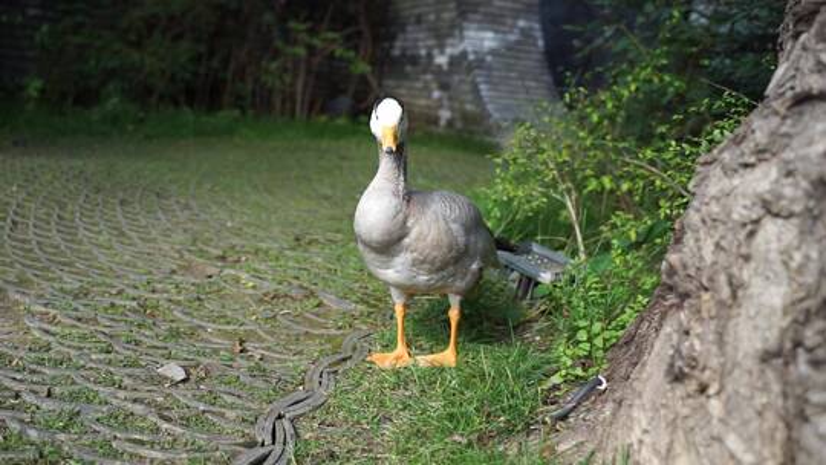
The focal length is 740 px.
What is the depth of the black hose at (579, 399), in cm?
294.3
